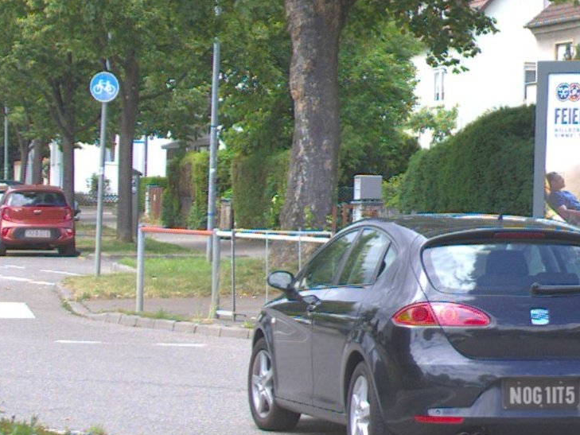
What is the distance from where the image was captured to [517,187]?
128 ft

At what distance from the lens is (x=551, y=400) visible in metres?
14.5

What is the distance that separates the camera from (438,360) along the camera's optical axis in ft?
48.2

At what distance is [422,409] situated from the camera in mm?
14612

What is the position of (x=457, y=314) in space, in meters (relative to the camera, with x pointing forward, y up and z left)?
(14.65, -0.52, -0.90)

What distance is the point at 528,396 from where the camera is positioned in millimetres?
14345

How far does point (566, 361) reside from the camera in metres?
14.5

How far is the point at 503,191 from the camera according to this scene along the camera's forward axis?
40.3 m

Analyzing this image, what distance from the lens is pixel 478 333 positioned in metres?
15.0

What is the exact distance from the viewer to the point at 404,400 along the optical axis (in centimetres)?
1499

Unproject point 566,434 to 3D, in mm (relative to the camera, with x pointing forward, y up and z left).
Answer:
(14560, -1158, -1476)
